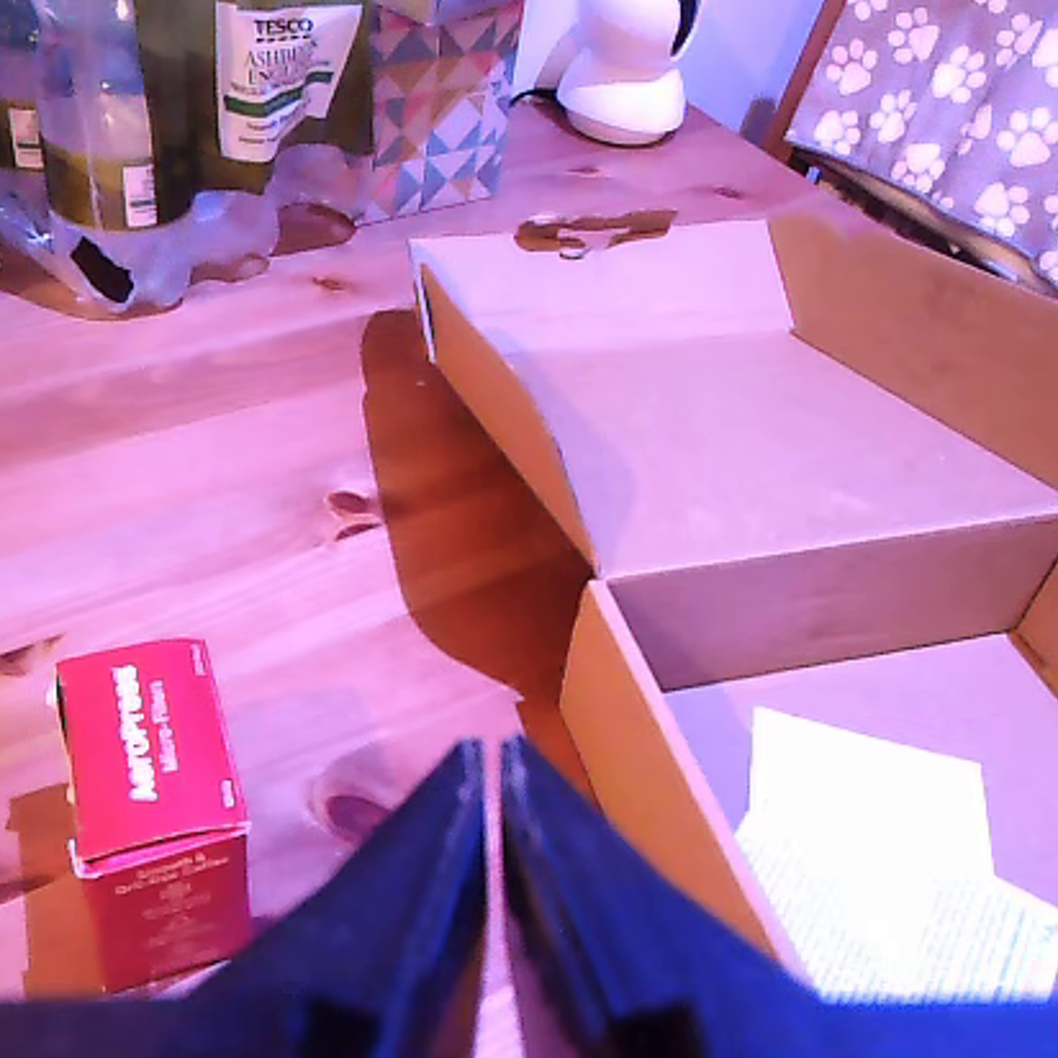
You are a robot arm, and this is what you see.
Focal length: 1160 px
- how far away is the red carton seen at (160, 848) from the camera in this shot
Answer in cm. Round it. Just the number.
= 29
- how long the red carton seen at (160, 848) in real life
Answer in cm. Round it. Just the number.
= 9
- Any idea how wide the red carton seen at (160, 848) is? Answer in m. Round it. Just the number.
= 0.04
